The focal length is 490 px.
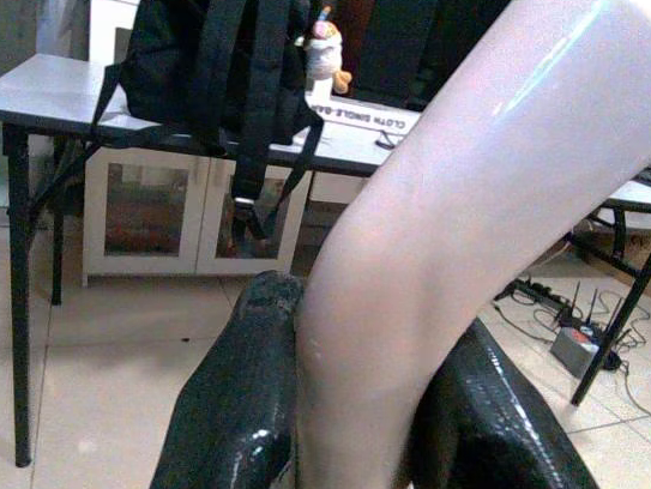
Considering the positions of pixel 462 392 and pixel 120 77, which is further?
pixel 120 77

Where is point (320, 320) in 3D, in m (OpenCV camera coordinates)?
(-0.001, 0.010, 0.065)

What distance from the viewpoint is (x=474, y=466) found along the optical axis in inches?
2.25

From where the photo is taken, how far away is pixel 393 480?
74 millimetres

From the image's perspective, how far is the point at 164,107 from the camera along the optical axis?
697 mm

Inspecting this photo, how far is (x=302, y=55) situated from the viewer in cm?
74.5

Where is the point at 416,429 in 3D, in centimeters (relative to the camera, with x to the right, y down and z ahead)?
(1.3, 2.6, 7.0)

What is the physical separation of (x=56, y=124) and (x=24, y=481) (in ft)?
2.127

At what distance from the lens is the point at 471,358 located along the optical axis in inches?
2.58

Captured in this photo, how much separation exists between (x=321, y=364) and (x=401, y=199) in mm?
25

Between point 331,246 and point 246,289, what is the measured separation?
2.0 centimetres

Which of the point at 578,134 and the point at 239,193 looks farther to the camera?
the point at 239,193

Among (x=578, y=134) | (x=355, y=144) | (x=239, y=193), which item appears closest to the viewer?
(x=578, y=134)

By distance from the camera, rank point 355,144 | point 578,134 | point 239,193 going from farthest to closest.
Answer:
point 355,144 → point 239,193 → point 578,134

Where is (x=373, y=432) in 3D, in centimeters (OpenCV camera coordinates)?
(0.7, 2.6, 6.8)

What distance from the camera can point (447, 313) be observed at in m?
0.062

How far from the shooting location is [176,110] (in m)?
0.700

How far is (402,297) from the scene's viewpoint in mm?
61

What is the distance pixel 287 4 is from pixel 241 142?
0.605 ft

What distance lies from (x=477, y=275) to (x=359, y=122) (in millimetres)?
1102

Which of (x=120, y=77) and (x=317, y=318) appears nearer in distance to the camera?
(x=317, y=318)

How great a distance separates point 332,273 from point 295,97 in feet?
2.275

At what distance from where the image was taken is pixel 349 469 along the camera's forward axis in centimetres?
7.1
